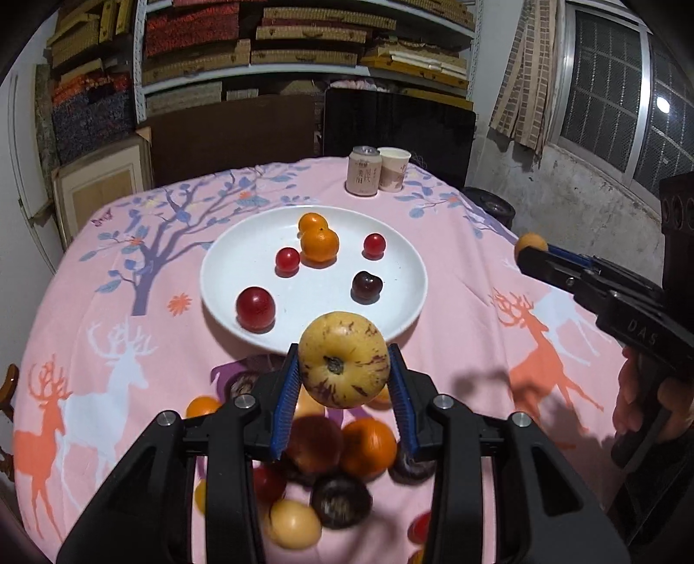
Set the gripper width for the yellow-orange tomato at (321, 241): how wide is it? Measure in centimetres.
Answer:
4.5 cm
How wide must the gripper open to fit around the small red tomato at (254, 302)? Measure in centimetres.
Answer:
3.6 cm
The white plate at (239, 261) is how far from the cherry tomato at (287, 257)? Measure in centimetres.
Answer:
6.5 cm
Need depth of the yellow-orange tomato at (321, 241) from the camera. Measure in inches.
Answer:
12.3 in
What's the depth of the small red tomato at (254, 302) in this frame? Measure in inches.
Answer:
9.1 in
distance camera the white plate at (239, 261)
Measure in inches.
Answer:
12.3 in
